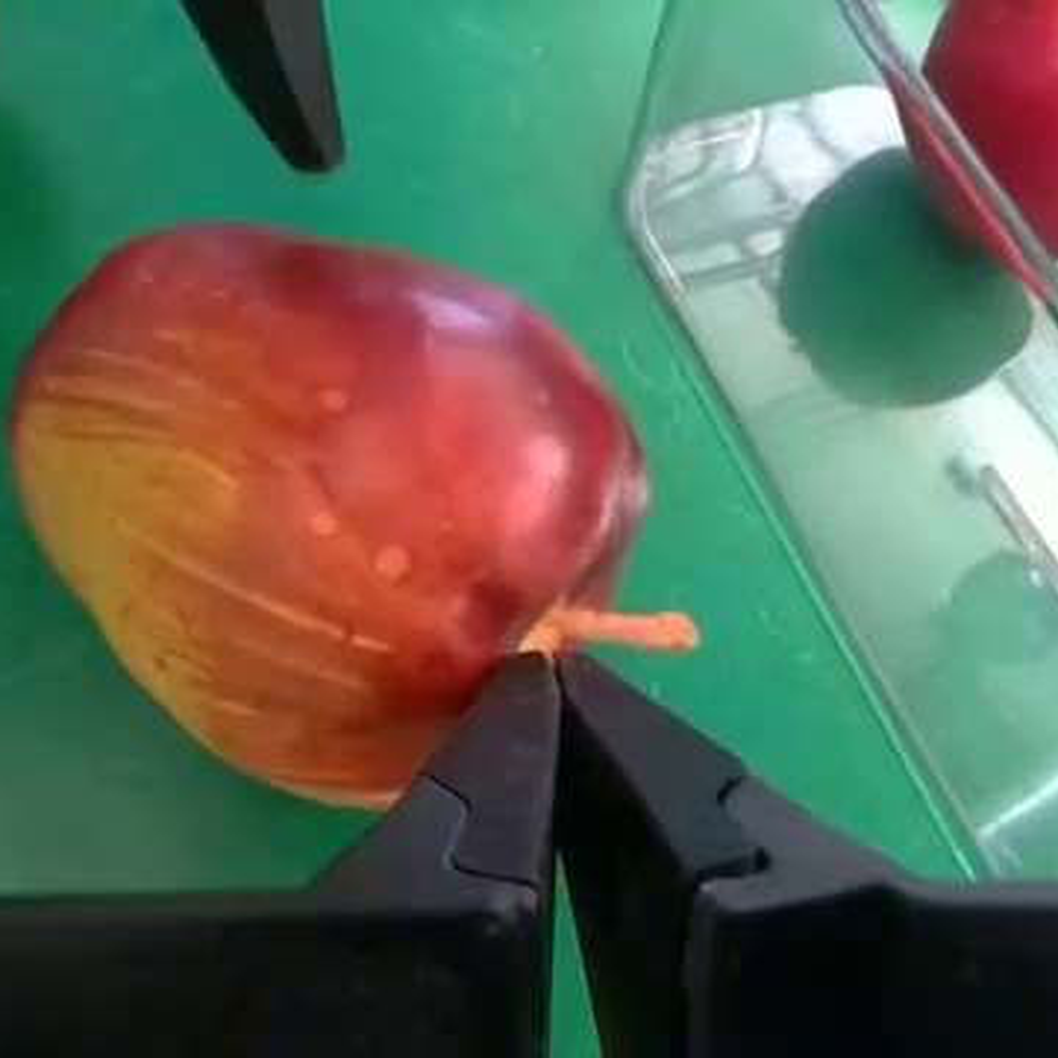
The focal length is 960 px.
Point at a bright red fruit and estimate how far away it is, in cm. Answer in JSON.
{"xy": [330, 474], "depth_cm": 10.0}
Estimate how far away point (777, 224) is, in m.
0.220
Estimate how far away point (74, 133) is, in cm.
19.9
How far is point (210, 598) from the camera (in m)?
0.103
